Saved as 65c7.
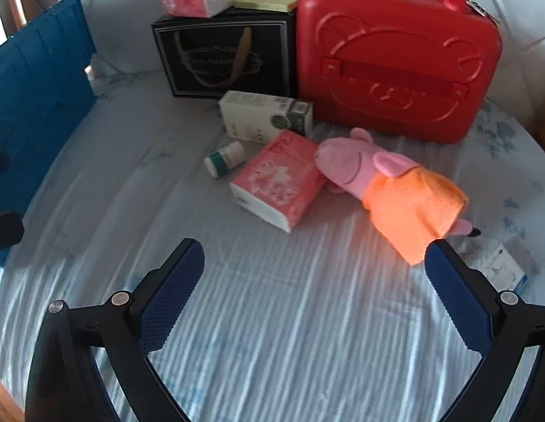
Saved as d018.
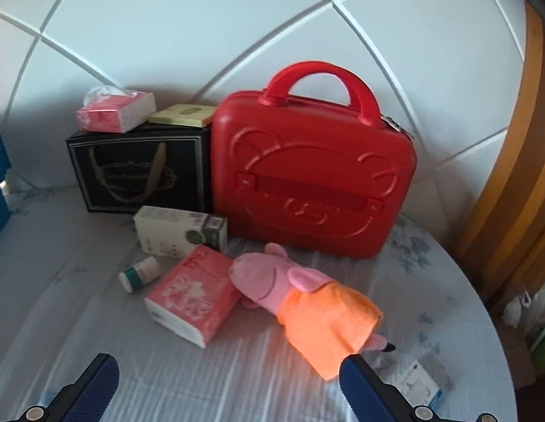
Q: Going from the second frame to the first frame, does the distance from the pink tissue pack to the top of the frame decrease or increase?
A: decrease
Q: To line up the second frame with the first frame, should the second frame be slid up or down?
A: up
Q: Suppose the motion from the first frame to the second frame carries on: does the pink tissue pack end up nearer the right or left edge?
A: left
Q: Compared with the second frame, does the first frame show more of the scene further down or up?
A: down
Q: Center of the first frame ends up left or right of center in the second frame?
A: left
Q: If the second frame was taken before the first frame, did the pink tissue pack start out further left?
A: yes
